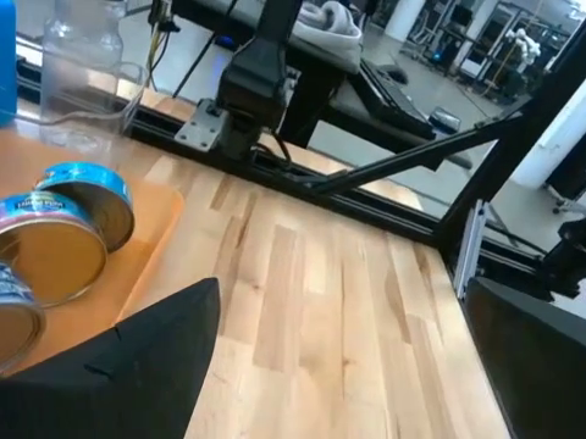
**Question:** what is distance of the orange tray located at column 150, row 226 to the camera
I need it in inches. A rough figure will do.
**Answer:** Around 16 in.

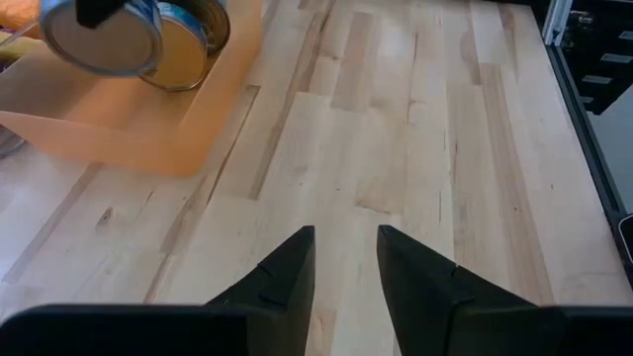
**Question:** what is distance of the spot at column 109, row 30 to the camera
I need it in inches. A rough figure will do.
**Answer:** Around 10 in.

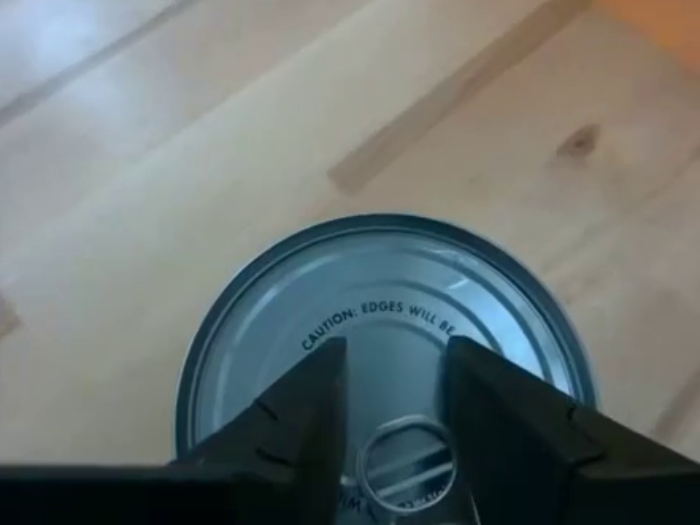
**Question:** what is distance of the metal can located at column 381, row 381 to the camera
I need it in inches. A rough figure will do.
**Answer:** Around 4 in.

